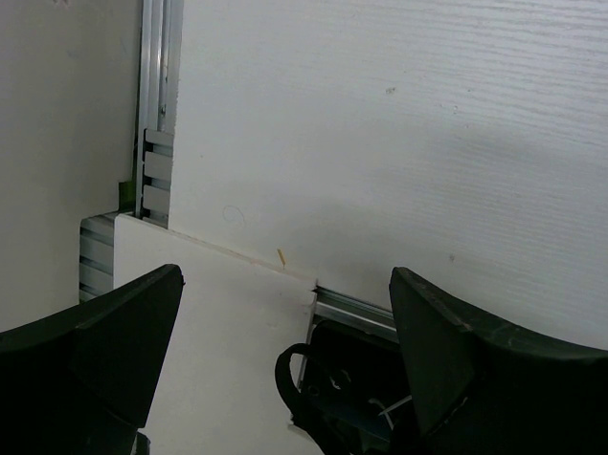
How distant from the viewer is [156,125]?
1.012ft

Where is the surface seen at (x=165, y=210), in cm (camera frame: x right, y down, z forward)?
(-12.0, -1.4, 32.2)

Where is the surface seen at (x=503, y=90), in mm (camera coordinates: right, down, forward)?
(102, -70, 193)

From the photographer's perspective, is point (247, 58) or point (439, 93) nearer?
point (439, 93)

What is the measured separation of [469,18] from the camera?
0.630 ft

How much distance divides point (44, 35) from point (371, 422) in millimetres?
360

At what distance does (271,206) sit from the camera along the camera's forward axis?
26.3 centimetres

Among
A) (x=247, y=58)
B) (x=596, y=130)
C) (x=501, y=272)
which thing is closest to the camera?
(x=596, y=130)

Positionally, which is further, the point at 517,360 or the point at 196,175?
the point at 196,175

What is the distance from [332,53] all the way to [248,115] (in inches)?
2.70

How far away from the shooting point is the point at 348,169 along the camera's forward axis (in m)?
0.235

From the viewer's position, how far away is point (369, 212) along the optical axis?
23.6 cm

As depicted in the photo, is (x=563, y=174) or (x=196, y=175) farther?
(x=196, y=175)

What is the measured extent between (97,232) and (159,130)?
111 mm

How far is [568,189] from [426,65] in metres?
0.097

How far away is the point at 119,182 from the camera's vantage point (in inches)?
14.18

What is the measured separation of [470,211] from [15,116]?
1.021ft

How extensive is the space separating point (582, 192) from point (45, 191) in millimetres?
367

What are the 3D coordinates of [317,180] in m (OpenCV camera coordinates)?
(0.009, -0.031, 0.245)

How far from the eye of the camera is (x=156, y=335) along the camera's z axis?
0.125 metres

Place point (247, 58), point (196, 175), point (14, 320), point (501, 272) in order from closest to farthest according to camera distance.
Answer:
point (501, 272)
point (247, 58)
point (196, 175)
point (14, 320)

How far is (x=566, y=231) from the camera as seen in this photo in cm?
19.6

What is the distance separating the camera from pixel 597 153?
0.603 feet
